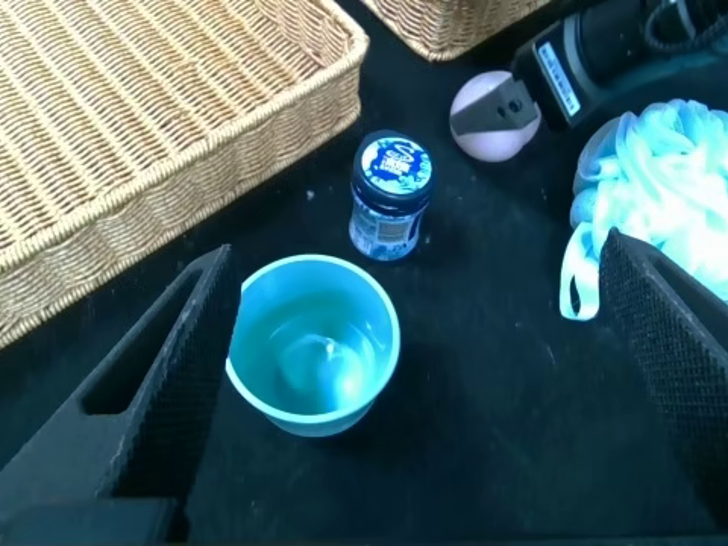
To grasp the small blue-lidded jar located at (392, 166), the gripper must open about 45 millimeters.
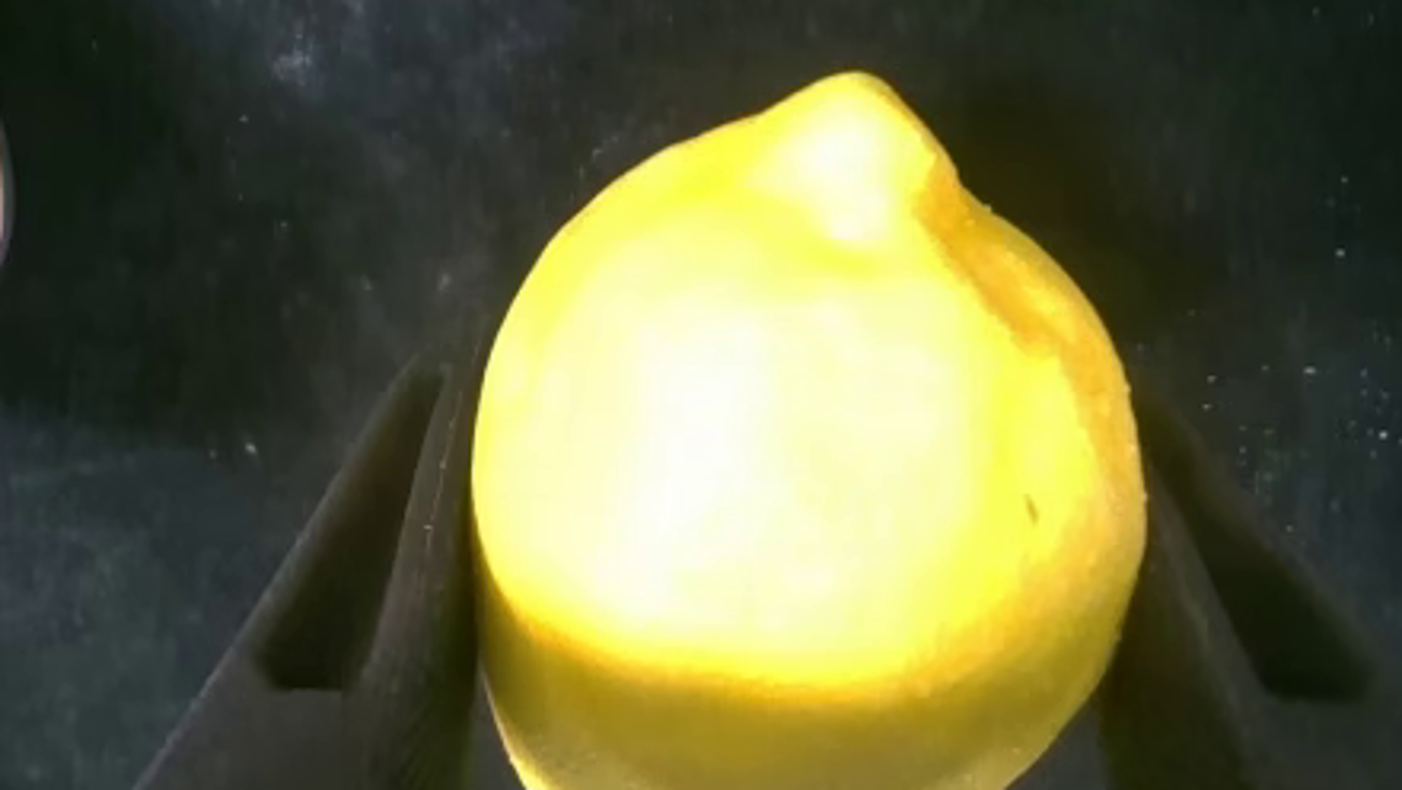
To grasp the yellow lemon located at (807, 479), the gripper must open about 71 millimeters.
